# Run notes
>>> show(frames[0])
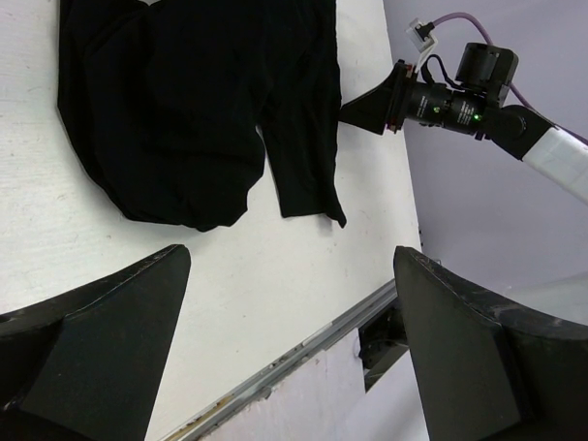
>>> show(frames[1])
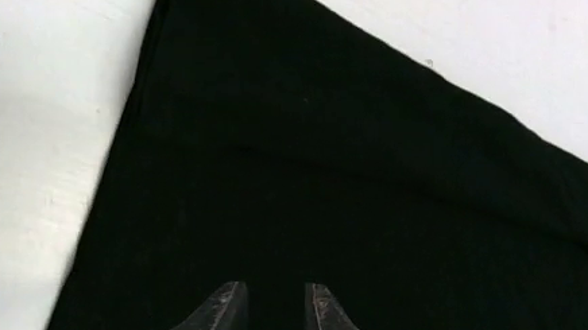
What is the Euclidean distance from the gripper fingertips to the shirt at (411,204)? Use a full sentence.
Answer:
The shirt at (411,204) sits 10.4 inches from the gripper's fingertips.
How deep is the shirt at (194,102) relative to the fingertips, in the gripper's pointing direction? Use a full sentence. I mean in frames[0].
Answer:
Measured along the approach axis, the fingertips are short of the shirt at (194,102) by 8.1 inches.
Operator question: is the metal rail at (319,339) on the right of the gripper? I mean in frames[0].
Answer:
Yes
